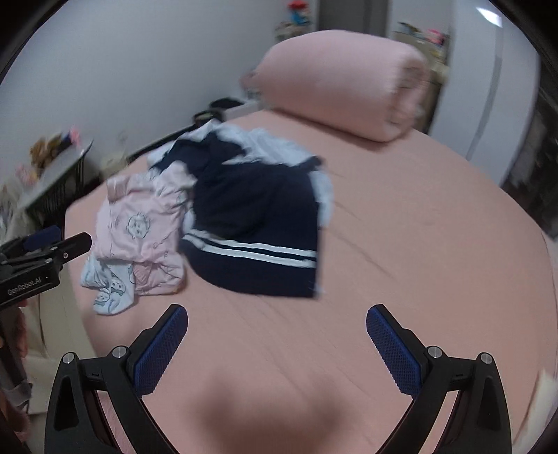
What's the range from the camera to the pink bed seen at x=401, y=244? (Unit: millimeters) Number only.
333
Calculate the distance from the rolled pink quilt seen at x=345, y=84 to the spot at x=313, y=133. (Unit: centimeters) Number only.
19.5
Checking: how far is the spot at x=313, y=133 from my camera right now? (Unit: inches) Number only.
24.0
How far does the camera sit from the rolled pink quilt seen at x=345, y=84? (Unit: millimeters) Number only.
454
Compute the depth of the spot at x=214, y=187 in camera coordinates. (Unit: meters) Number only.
0.299
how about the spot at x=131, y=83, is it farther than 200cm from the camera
no
